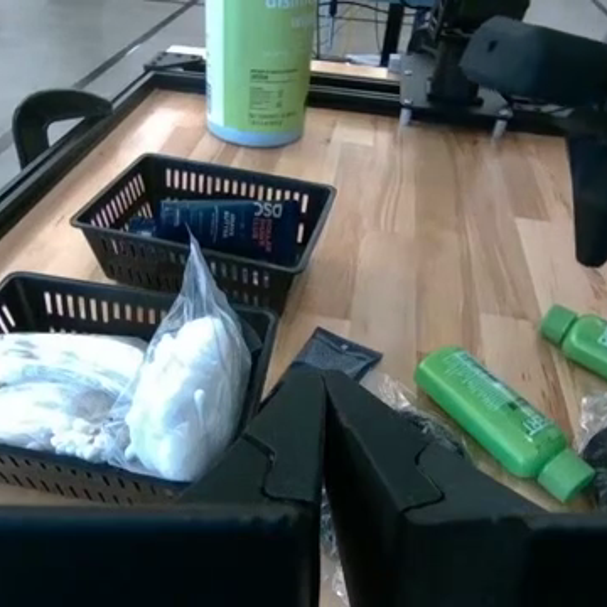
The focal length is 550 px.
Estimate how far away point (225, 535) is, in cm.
3.4
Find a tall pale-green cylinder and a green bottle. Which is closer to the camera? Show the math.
Tall pale-green cylinder: pixel (258, 31), depth ≈ 49.5 cm
Green bottle: pixel (506, 424), depth ≈ 27.5 cm
Comparison: 27.5 < 49.5
Answer: green bottle
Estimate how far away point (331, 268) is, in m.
0.414
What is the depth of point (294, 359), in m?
0.332
